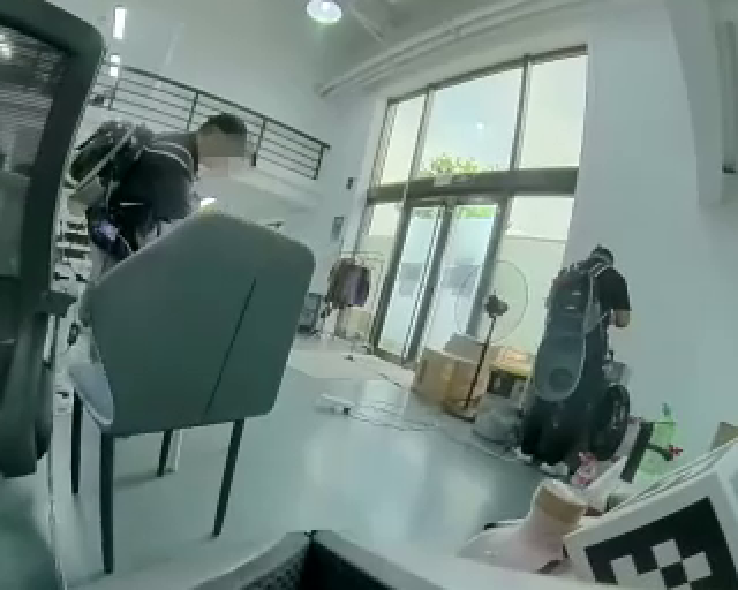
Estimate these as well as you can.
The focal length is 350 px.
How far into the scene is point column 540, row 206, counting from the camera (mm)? 3905 mm
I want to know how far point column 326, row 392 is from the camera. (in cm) 248.3 cm
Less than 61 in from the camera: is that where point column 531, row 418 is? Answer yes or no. No
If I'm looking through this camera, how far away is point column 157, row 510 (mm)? 742 mm
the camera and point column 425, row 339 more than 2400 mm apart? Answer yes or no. Yes
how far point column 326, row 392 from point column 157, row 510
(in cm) 176.8 cm
